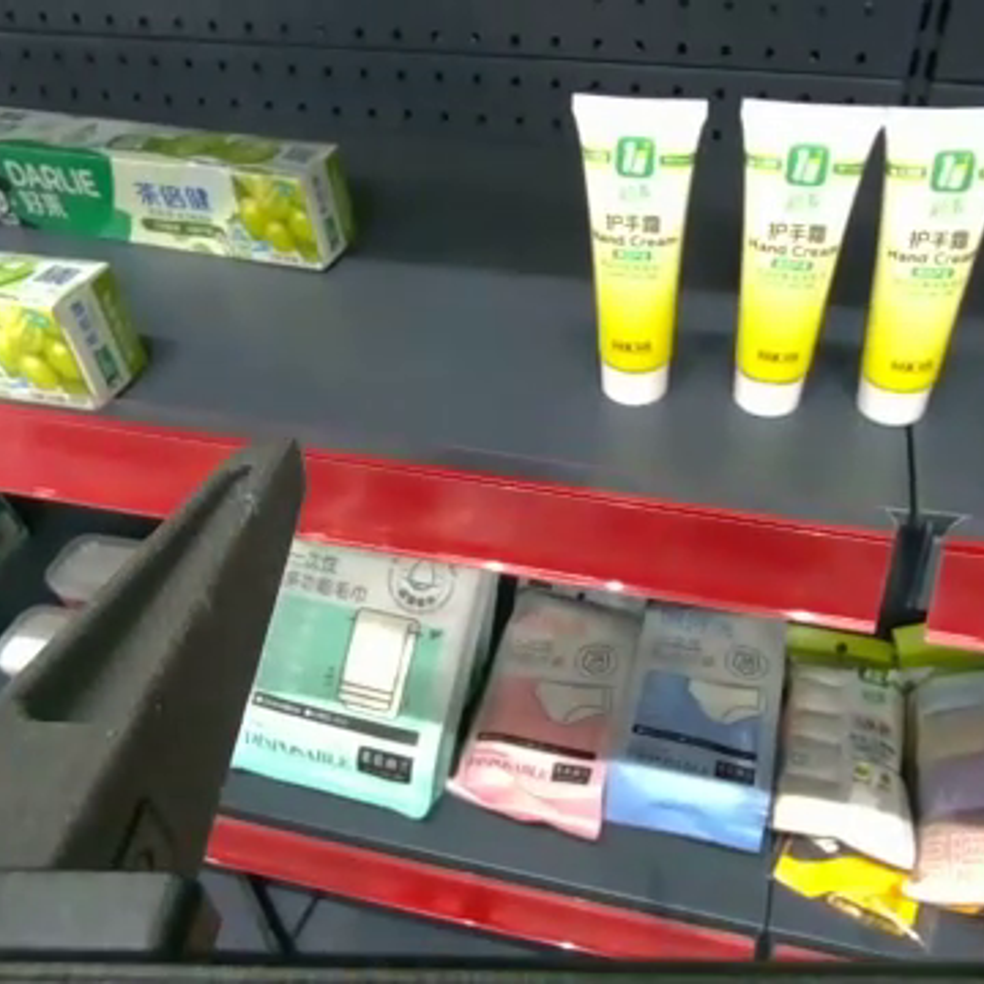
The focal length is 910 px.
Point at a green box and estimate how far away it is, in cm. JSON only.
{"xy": [236, 195], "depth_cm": 44.6}
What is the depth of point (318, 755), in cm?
69.7
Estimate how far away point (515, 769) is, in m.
0.676
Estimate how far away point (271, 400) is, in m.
0.383
